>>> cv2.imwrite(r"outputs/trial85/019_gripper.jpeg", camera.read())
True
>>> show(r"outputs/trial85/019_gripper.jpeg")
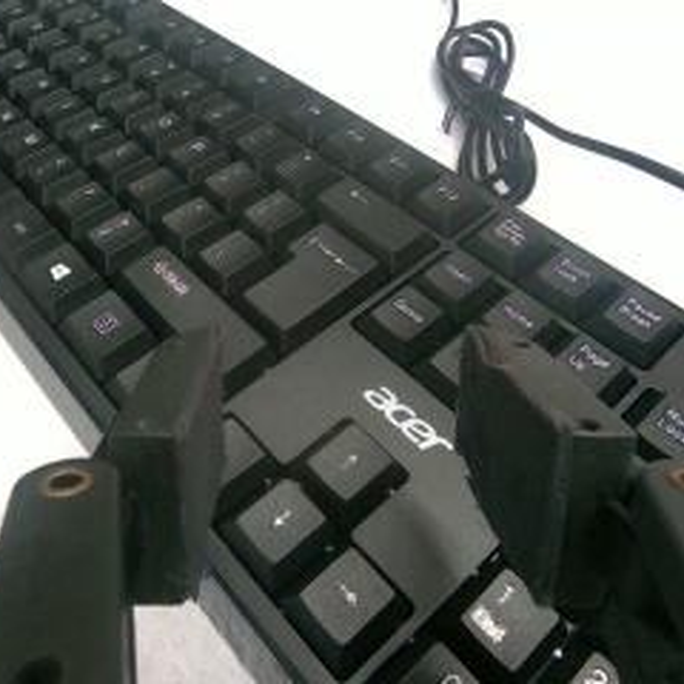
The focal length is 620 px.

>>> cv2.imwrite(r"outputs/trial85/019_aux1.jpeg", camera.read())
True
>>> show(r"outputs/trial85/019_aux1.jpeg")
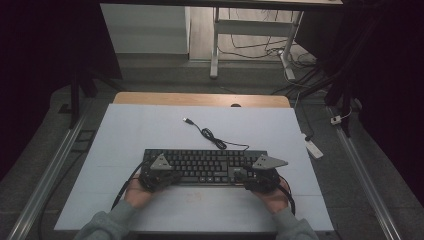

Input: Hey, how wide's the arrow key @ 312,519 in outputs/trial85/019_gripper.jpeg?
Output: About 0.017 m.
